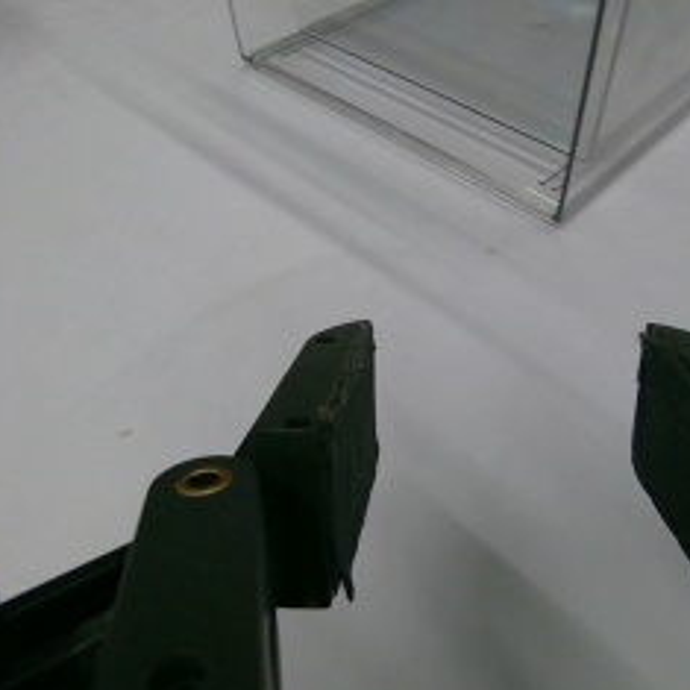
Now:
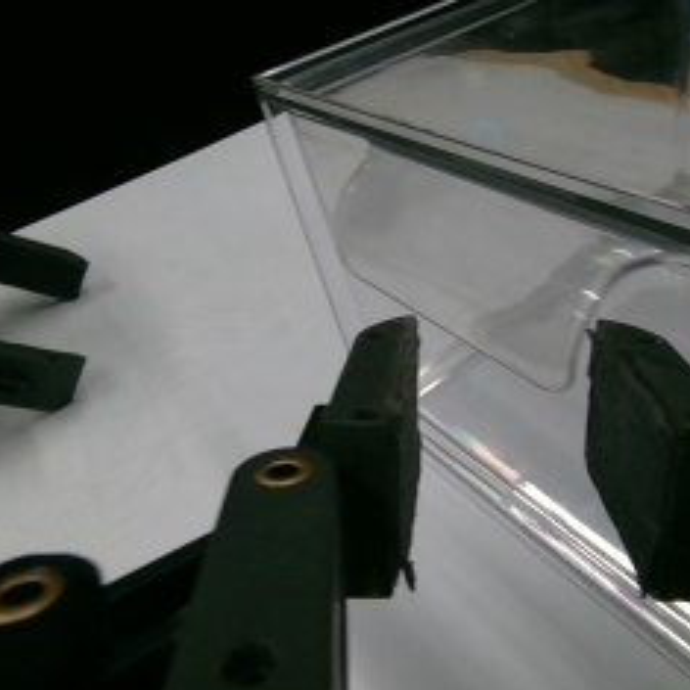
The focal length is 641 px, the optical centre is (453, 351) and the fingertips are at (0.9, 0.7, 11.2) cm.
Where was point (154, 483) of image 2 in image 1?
[44, 105]
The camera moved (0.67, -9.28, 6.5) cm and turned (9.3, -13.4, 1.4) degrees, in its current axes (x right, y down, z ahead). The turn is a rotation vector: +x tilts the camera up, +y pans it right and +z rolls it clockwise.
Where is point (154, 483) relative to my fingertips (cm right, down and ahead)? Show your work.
Match in image 1: (44, 105)
Lens distortion: small
Corrected for the turn = (44, 105) rotated by (-9.3, 13.4, -1.4) degrees = (239, 245)
Parallax in y = 245 − 483 = -238 px
Pixels from centre = 245 − 351 = -106 px
Depth = (focal length × move down − pixels from centre × move ahead) / parallax = (641 × (-9.28) − (-106) × 6.5) / (-238) = (-5948.48 − (-689)) / (-238) = -5259.48 / (-238) = 22.1 cm
Right of the camera = (x − centre x) × depth / focal length = (154 − 453) × 22.1 / 641 = -10.3 cm
Down from the camera = (y − centre y) × depth / focal length = (483 − 351) × 22.1 / 641 = 4.6 cm
From the fingertips = (right, down, depth) − fingertips = (-10.3, 4.6, 22.1) − (0.9, 0.7, 11.2) = (-11.2, 3.9, 10.9) cm
Between the fingers? no
